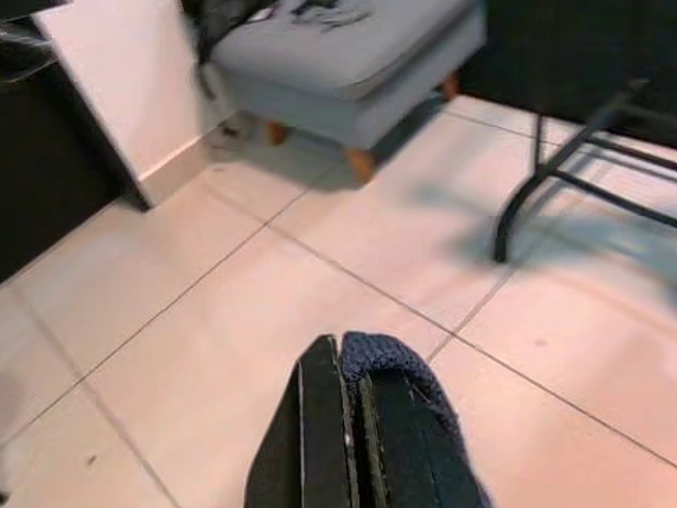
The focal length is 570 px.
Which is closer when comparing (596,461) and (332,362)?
(332,362)

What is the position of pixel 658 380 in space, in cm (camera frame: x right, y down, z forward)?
(48.3, 19.3, 88.8)

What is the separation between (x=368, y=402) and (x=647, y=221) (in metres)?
1.133

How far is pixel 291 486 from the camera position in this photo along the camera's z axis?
0.069 metres

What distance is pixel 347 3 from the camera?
1165 mm

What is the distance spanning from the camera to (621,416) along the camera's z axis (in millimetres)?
868

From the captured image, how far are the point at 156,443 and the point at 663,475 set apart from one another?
801 millimetres

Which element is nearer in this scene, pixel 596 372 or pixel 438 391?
pixel 438 391

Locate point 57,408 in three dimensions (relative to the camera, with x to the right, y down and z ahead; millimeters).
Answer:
(-569, 313, 1090)

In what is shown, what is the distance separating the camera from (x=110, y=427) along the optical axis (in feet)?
3.380

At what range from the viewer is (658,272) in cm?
99.7

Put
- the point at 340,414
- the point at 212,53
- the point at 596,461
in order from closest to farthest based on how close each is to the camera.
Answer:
the point at 340,414 < the point at 596,461 < the point at 212,53

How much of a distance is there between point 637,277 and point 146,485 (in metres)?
0.912

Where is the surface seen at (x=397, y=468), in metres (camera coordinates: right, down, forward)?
(0.008, 0.028, 0.073)

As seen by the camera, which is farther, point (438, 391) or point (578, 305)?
point (578, 305)

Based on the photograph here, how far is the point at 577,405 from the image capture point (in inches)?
34.99

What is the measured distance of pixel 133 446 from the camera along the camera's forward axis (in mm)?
992

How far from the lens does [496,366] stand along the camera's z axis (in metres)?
0.951

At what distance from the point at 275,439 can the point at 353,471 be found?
14 millimetres

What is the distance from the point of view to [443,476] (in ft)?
0.243

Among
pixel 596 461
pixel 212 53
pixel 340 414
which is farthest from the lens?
pixel 212 53

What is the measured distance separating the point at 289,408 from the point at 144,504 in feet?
3.215

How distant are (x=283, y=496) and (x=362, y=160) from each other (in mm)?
1222
